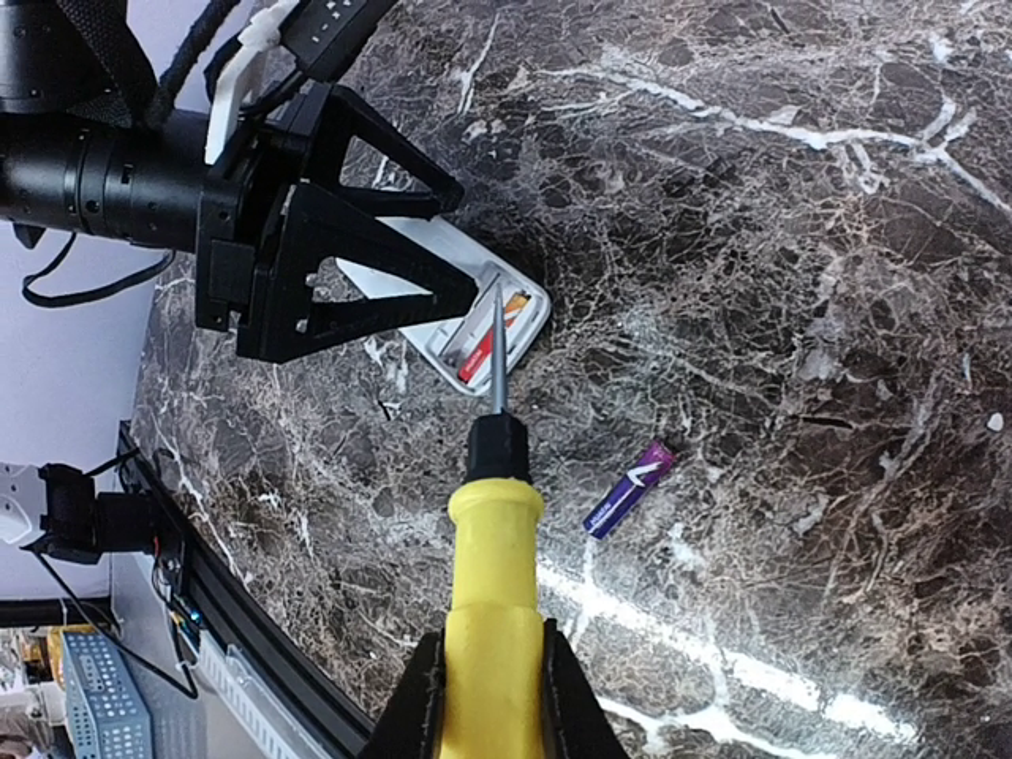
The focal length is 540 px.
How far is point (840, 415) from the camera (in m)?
0.15
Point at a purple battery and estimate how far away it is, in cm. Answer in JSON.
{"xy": [658, 459], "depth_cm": 17.9}
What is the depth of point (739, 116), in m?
0.18
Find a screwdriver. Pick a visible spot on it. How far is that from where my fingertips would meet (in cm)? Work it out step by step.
Where the fingertips would meet: at (493, 655), depth ≈ 9.4 cm
Screwdriver: at (494, 639), depth ≈ 7.9 cm
Ahead = object depth - fingertip depth = 7.9 - 9.4 = -1.5 cm
Right of the fingertips ≈ 0.0 cm
Down from the fingertips ≈ -1.1 cm
Total distance = √(ahead² + right² + down²) = √((-1.5)² + 0.0² + (-1.1)²) = 1.9 cm
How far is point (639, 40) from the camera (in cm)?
20.9
